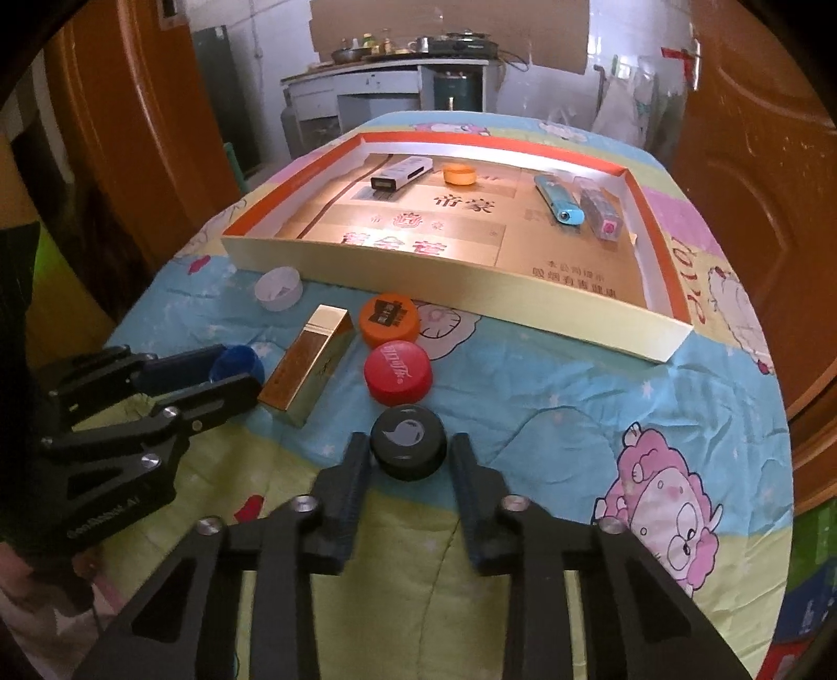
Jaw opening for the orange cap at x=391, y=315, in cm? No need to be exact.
3
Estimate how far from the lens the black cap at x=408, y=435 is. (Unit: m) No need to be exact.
0.12
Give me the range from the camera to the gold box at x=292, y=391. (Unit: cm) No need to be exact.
13
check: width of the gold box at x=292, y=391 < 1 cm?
No.
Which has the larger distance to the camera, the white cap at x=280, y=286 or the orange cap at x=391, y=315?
white cap
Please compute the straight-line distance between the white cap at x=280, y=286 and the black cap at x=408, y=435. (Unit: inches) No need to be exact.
5
